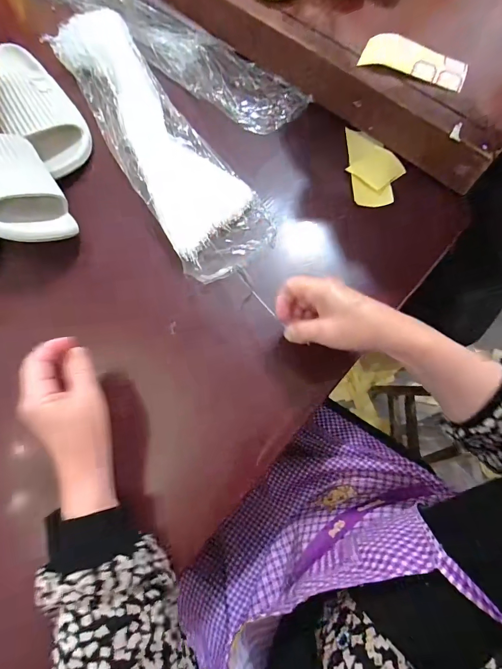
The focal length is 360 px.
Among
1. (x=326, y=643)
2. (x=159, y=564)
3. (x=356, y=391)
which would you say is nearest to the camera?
(x=326, y=643)

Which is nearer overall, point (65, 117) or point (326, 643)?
point (326, 643)

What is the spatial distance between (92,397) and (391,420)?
0.959 meters

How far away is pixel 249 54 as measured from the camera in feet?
1.862

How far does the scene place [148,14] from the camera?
577mm

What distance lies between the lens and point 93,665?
0.887 feet

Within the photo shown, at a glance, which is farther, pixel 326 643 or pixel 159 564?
pixel 159 564

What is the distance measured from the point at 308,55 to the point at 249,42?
114 millimetres

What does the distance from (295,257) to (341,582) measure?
35.3 cm

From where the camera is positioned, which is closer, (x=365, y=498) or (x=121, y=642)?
(x=121, y=642)

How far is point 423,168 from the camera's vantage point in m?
0.480

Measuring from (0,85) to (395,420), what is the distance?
1119 millimetres

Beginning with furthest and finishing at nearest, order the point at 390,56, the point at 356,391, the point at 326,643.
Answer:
the point at 356,391, the point at 390,56, the point at 326,643

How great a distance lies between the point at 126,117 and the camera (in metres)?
0.519

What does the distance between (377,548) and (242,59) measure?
0.677 meters

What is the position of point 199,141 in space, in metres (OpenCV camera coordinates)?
(-0.074, -0.275, 0.511)

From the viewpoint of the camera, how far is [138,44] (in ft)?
1.881

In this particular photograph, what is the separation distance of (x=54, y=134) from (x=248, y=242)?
30.7 cm

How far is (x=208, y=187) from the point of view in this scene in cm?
47.9

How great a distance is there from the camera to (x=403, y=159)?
495 millimetres

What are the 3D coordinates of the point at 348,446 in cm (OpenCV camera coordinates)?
(15.4, 17.8, 56.5)

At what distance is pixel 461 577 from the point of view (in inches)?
8.51

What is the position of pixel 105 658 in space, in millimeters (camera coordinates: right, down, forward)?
(-111, 248, 274)
